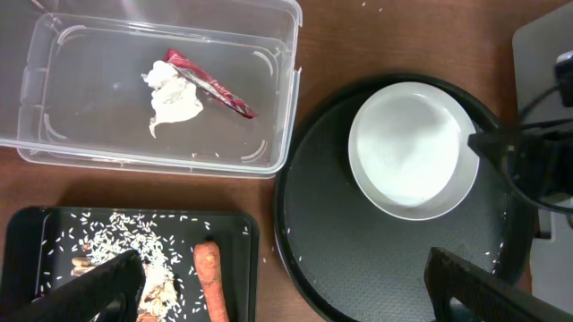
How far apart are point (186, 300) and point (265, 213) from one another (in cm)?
14.2

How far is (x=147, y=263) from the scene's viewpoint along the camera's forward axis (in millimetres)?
353

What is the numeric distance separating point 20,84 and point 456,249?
0.601 meters

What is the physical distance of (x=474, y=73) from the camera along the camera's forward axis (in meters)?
0.439

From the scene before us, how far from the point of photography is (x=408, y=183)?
1.319ft

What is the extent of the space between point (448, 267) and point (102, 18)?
458 mm

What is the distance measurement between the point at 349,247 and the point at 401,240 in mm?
74

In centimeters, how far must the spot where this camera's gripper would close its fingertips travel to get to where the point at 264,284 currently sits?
30.4

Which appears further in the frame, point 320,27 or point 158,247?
point 320,27

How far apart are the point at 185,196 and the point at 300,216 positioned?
150 millimetres

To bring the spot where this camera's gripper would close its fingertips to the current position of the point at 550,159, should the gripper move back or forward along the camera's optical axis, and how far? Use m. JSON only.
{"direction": "forward", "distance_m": 0.156}

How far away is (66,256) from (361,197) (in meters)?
0.373

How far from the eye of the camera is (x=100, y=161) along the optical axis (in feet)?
1.183

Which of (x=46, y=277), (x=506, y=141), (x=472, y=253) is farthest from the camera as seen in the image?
(x=472, y=253)

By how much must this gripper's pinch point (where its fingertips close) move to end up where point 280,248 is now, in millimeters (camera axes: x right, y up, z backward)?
(-7, -74, -266)

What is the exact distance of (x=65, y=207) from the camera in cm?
34.2

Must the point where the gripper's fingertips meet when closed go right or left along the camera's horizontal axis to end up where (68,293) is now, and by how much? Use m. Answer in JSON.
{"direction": "left", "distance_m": 0.049}

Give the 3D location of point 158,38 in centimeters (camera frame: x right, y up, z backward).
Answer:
(-16.9, 16.2, -38.1)

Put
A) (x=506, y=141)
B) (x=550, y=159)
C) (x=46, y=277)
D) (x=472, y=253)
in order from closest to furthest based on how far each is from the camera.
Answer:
(x=550, y=159) → (x=506, y=141) → (x=46, y=277) → (x=472, y=253)

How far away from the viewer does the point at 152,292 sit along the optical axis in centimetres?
34.8

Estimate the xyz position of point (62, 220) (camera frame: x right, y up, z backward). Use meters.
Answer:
(-0.270, -0.071, -0.346)

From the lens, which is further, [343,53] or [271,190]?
[343,53]

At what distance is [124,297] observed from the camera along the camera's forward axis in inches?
3.31

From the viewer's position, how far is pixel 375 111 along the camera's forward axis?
0.404m

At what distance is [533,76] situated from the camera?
0.418 metres

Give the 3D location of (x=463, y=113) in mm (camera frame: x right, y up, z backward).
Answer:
(244, 67, -400)

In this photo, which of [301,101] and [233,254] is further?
[301,101]
